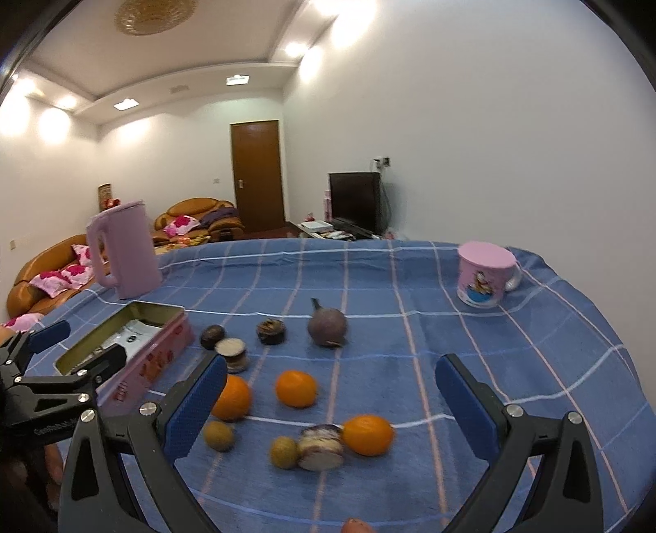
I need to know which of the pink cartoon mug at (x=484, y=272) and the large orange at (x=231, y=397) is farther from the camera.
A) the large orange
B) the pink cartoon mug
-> B)
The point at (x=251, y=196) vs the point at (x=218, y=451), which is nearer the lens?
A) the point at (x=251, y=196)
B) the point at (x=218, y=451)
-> B)
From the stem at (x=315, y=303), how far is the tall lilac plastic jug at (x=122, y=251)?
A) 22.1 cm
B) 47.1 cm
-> B)
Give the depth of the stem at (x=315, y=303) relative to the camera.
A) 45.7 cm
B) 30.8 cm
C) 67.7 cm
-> B)
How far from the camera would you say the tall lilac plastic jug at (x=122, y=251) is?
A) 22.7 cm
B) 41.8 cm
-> B)
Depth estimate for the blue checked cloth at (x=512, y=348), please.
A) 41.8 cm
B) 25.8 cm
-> B)
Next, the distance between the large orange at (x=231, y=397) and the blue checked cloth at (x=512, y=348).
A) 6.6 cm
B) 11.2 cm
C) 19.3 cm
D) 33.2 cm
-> D)
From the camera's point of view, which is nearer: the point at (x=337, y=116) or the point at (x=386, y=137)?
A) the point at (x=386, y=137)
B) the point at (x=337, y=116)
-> A)
